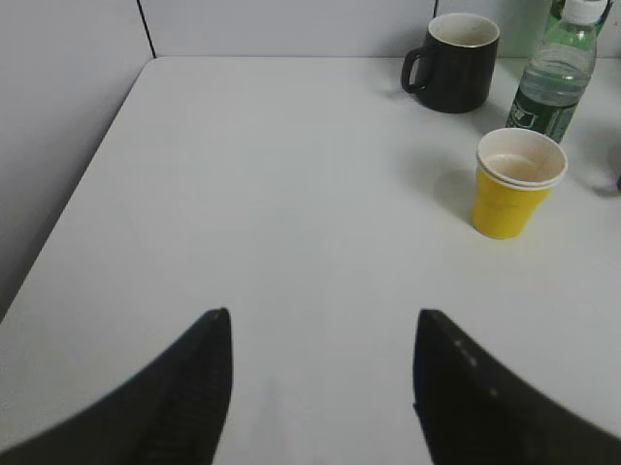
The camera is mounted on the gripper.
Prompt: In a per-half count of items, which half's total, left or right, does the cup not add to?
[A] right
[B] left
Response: B

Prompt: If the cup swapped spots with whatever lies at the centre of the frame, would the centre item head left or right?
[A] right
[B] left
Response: A

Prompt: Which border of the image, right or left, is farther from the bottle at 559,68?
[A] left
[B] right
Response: A

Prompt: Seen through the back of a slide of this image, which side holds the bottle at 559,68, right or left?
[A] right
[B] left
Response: B

